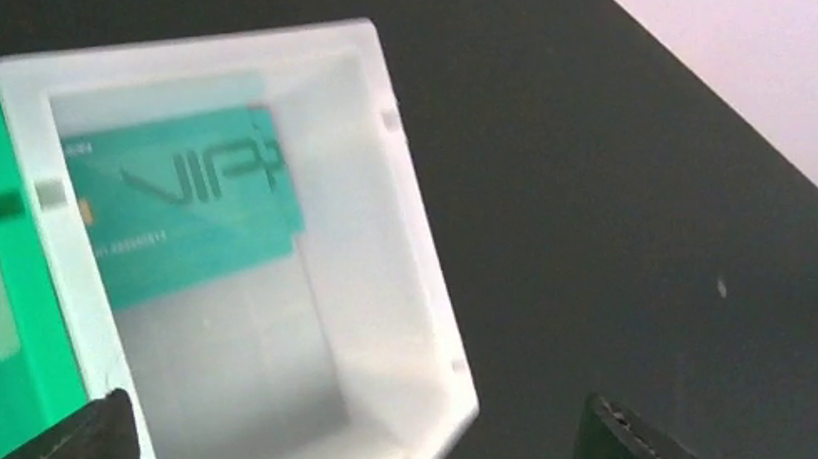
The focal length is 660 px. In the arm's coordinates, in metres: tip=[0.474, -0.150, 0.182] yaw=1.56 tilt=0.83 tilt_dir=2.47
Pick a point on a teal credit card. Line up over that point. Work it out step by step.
Teal credit card: pixel (187, 199)
Where the gripper would land: (93, 366)
Error right in the picture ≈ 0.027 m
Error up in the picture ≈ 0.063 m
Picture right, in the arm's axes = (cos(yaw), sin(yaw)) = (cos(1.56), sin(1.56)) = (0.011, 1.000)
Picture up, in the arm's axes = (-sin(yaw), cos(yaw)) = (-1.000, 0.011)
Move = error right × picture right + error up × picture up = 0.027 × (0.011, 1.000) + 0.063 × (-1.000, 0.011) = (-0.063, 0.028) m
Goal = tip + move = (0.474, -0.150) + (-0.063, 0.028) = (0.411, -0.122) m
Length of the move = √((-0.063)² + 0.028²) = 0.069 m
Lined up to begin with (within 0.02 m)? 0.069 ≥ 0.02, so no
